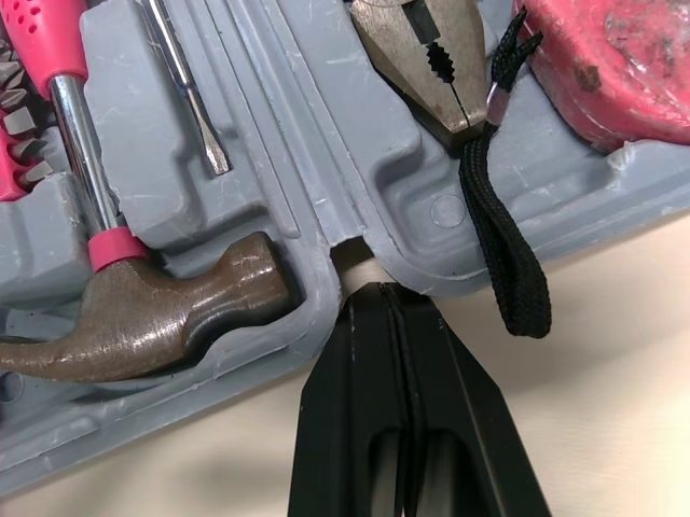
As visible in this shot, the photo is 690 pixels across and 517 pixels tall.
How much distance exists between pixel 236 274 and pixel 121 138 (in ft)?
0.153

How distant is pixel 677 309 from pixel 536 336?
0.046 metres

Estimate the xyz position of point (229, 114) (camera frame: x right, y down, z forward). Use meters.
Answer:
(-0.027, -0.034, 0.099)

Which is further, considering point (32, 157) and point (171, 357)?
point (32, 157)

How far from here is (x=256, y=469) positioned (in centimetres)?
10.1

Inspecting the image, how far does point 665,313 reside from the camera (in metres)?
0.095

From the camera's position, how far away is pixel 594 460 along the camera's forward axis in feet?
0.310

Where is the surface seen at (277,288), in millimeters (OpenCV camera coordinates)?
(-14, 7, 87)

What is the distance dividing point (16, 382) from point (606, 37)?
6.39 inches

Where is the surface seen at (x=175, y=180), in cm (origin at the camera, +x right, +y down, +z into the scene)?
(-3.9, -1.8, 9.6)

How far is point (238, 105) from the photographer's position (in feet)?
0.323

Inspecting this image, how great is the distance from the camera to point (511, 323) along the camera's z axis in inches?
3.02

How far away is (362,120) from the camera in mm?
92

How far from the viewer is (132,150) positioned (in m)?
0.100

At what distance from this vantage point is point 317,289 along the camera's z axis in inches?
3.38

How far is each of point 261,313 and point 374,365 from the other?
0.031 m

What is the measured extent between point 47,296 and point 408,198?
91 mm

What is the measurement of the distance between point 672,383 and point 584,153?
0.186 ft

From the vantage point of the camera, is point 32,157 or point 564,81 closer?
point 564,81

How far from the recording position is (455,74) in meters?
0.093
